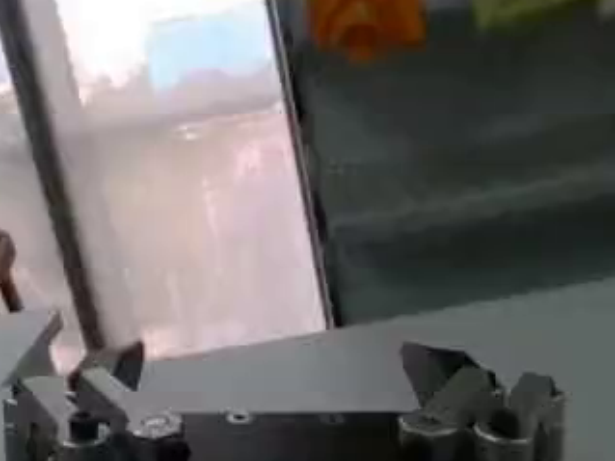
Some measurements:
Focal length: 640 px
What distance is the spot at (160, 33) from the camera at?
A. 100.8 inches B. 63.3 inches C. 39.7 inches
B.
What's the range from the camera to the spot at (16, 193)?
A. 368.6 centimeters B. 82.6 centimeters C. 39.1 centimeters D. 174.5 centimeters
D.
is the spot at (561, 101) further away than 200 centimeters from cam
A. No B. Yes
A.
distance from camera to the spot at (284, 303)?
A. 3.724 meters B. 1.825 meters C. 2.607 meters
B.
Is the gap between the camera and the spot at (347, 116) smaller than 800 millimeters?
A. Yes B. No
B.
